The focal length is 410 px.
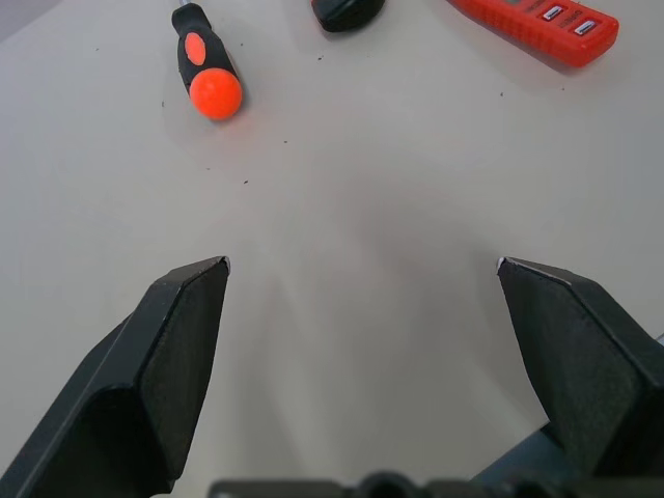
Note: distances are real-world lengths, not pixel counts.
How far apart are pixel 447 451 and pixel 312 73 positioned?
15.2 cm

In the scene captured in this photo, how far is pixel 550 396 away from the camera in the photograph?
0.257 ft

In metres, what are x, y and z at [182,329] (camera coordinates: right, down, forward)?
(-0.026, 0.014, 0.070)

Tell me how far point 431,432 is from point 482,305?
35 mm

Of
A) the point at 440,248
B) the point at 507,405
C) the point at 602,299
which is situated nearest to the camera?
the point at 602,299

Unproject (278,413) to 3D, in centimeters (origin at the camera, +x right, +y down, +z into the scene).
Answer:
(-1.5, 4.5, 11.4)

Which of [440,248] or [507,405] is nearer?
[507,405]

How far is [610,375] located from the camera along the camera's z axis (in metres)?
0.063

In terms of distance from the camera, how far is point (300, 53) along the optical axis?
18.4cm

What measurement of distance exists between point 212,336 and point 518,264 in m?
0.070

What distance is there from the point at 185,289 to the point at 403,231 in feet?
0.244

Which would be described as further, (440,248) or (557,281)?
(440,248)

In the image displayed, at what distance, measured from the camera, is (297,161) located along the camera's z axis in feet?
0.512

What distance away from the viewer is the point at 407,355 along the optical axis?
0.111m

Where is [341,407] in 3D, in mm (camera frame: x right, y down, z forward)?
(3, 43, 111)

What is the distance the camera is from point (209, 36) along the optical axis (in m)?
0.185

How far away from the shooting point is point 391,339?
11.5cm

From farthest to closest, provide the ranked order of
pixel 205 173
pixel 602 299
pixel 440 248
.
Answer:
pixel 205 173, pixel 440 248, pixel 602 299

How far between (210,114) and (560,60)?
0.449 ft

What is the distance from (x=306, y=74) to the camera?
0.176 m

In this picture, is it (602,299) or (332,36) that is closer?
(602,299)

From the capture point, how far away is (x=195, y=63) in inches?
6.99
